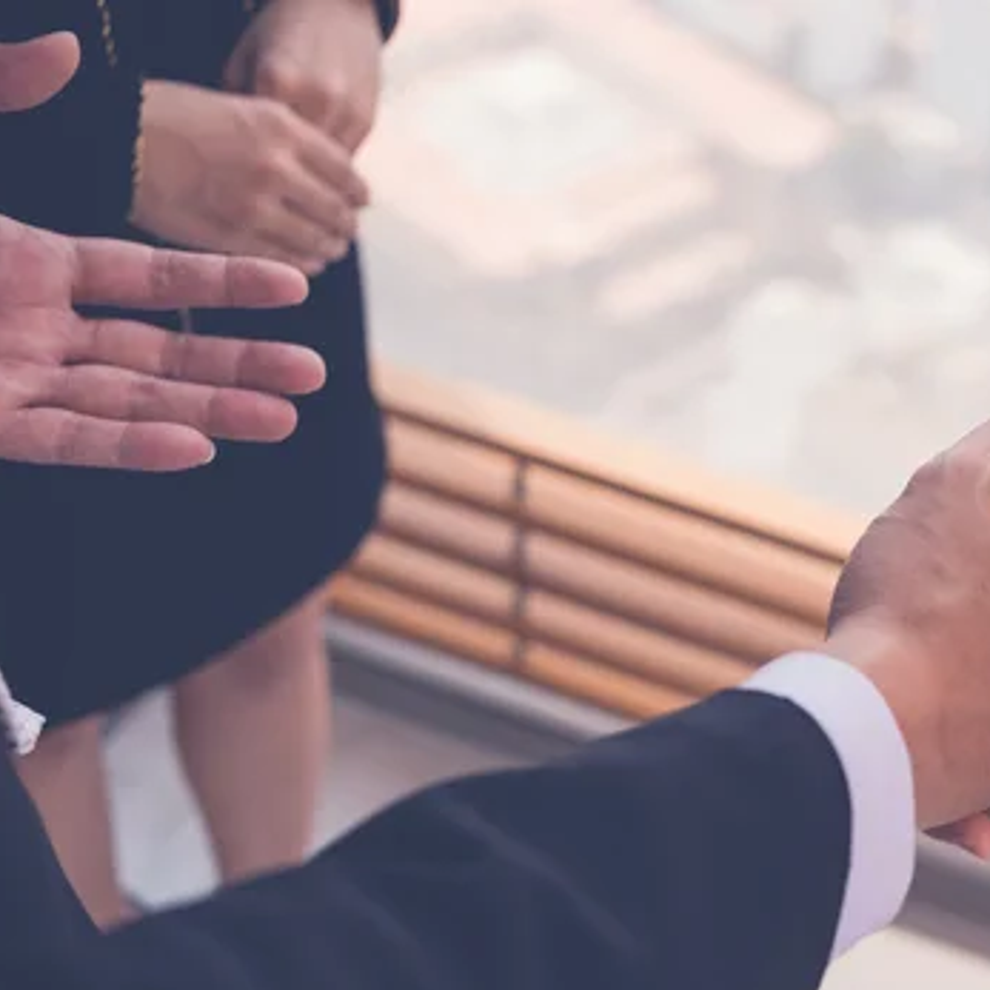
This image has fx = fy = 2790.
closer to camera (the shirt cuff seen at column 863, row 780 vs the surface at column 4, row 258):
shirt cuff seen at column 863, row 780
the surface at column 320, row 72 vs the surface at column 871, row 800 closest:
surface at column 871, row 800
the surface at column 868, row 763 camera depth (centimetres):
80.6
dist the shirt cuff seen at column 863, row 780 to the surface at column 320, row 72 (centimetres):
45.7
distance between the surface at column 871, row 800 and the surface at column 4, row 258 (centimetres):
36.5
